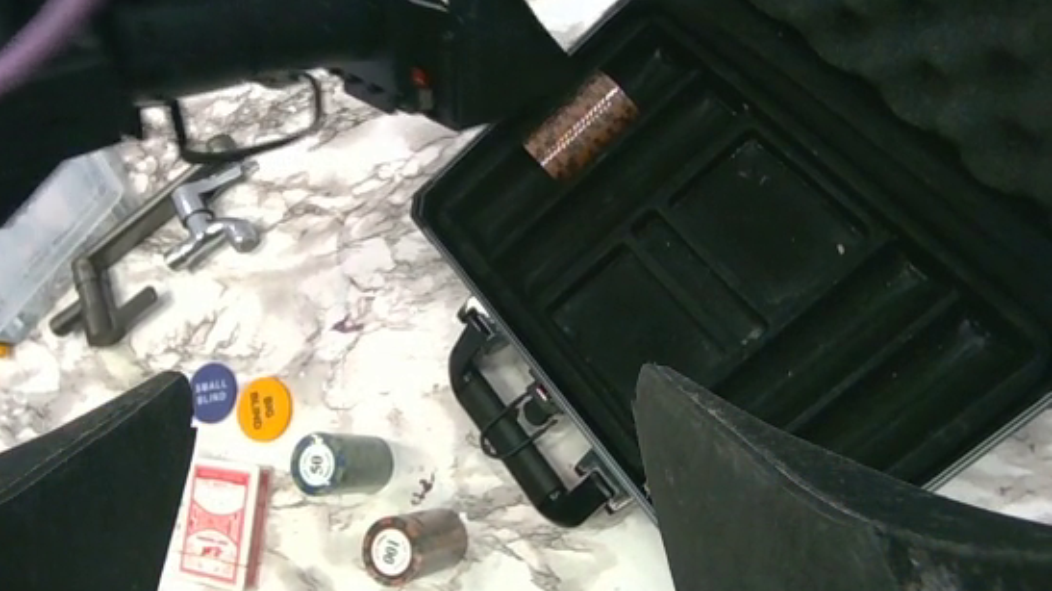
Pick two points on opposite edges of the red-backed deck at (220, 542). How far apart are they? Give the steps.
True span ≈ 8.8 cm
Opposite edges: (215, 585), (231, 463)
Span in pixels = √((231 − 215)² + (585 − 463)²) = 123 px
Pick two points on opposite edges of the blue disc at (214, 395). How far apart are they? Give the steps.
True span ≈ 4.8 cm
Opposite edges: (211, 362), (217, 421)
Span in pixels = √((217 − 211)² + (421 − 362)²) = 59 px
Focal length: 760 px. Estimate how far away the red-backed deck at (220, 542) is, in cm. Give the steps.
Distance from the camera = focal length × true span / span in pixels = 760 × 8.8 / 123 = 54.4 cm
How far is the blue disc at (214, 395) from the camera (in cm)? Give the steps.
Distance from the camera = focal length × true span / span in pixels = 760 × 4.8 / 59 = 61.8 cm
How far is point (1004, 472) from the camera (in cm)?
38.5
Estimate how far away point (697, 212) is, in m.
0.464
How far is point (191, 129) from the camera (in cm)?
67.9
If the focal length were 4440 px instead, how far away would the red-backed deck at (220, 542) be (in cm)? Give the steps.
Distance from the camera = focal length × true span / span in pixels = 4440 × 8.8 / 123 = 317.7 cm
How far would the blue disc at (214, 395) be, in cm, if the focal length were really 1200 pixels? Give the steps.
Distance from the camera = focal length × true span / span in pixels = 1200 × 4.8 / 59 = 97.6 cm
